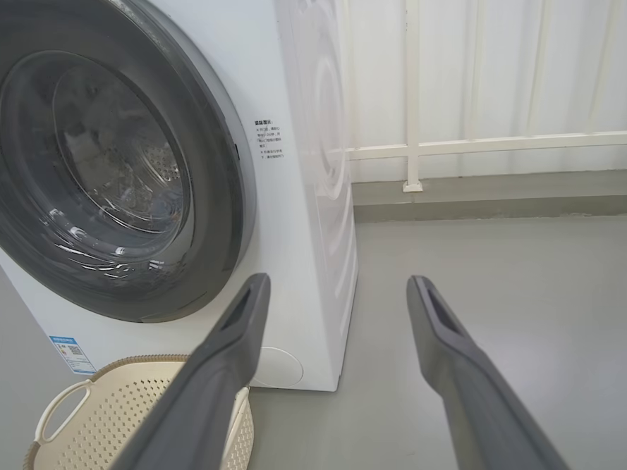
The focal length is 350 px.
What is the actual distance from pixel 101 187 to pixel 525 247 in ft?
3.483

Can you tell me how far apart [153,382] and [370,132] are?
0.994 meters

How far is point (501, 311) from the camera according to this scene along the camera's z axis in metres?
0.767

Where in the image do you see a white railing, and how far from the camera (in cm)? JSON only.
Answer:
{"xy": [546, 139], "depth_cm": 111.6}

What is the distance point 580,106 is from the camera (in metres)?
1.089

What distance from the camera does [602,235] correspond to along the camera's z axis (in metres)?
0.989

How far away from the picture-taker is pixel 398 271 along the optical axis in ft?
3.148

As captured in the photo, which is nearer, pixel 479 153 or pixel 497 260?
pixel 497 260

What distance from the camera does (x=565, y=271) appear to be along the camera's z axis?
2.824 feet

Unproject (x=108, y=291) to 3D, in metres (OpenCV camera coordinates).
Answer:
(-0.313, 0.086, 0.538)

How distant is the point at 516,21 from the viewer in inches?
39.78

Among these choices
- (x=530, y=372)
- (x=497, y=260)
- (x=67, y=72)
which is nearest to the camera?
(x=67, y=72)

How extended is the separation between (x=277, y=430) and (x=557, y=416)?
45.4cm

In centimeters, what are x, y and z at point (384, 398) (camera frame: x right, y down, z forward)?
(12.6, 28.9, 61.1)

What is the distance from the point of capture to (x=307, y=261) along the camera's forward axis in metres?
0.485

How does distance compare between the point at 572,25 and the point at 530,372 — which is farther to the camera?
the point at 572,25

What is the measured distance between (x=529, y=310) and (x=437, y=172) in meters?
0.711

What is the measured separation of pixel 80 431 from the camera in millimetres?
533
